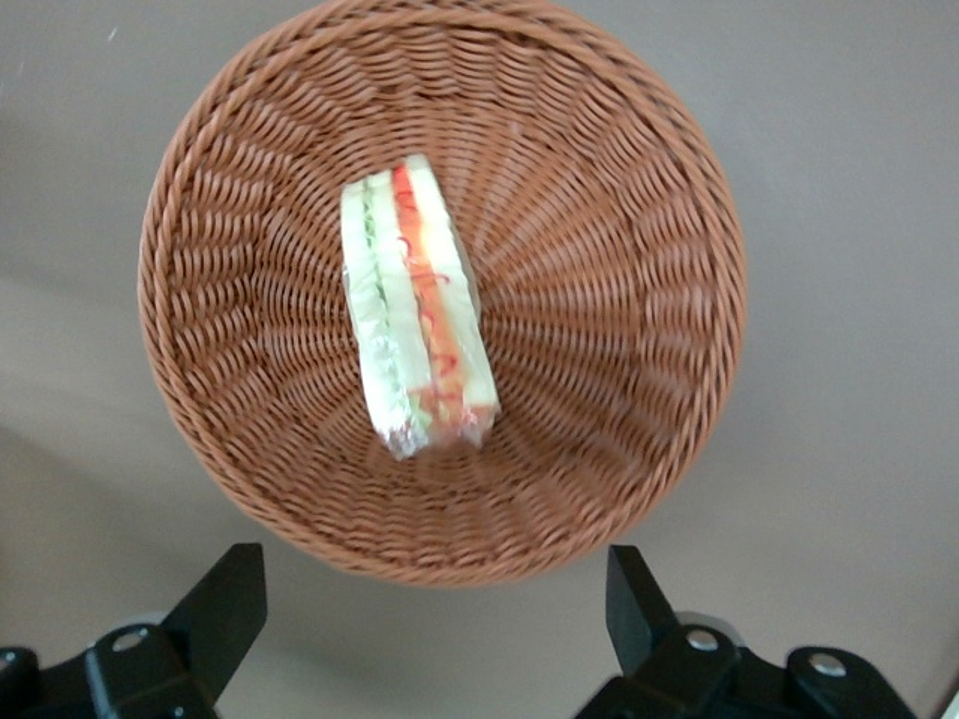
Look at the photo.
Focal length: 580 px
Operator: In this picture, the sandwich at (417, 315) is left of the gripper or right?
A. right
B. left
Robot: B. left
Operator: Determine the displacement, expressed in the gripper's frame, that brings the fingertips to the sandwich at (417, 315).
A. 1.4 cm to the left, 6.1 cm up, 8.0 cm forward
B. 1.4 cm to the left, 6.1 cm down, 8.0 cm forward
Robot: A. 1.4 cm to the left, 6.1 cm up, 8.0 cm forward
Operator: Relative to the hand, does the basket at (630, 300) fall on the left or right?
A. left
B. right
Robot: B. right
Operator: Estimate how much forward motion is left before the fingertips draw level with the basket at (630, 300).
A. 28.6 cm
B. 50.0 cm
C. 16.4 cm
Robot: C. 16.4 cm
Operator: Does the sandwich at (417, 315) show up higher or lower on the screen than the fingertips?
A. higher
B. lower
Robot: A. higher
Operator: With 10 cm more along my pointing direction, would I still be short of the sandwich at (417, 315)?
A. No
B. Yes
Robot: A. No
